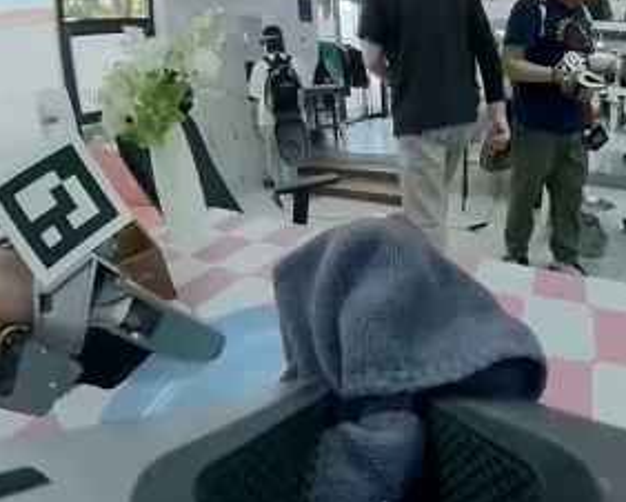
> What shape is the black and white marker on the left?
It is square.
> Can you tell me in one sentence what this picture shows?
A gripper is holding a dark grey-blue cloth above a table with a pink and white checked cover, with people standing in the room beyond.
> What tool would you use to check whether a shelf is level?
A spirit level
> Camera distance of the point at column 374, row 325? A rough figure will do.
87 millimeters
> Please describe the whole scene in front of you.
My gripper holds a dark grey-blue cloth over a pink and white checked table, where there is a blue plate and a white vase of pale flowers. Another device with a black and white square marker on it reaches in from the left. Behind the table, a few people stand in a bright room with some steps and clothes hanging in the background.
